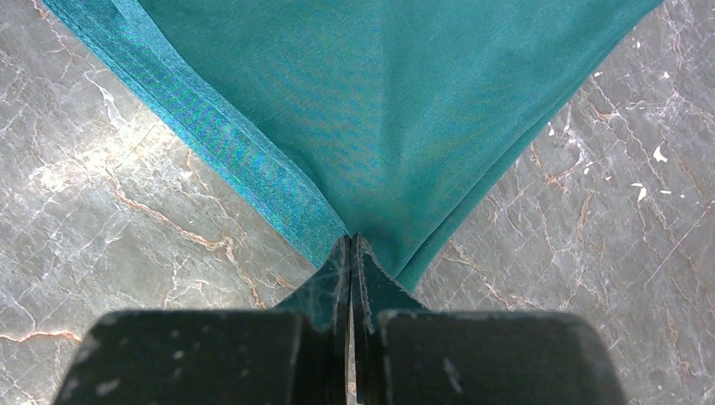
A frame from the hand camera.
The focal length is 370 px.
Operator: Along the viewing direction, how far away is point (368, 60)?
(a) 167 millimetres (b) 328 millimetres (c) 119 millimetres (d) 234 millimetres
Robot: a
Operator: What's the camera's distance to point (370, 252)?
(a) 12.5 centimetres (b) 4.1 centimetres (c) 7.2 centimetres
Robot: a
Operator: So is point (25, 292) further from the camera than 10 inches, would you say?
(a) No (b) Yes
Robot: a
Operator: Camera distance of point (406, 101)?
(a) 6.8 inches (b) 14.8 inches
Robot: a
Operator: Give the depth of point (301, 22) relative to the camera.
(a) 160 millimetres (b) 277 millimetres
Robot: a
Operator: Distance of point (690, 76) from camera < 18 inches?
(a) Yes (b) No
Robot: a
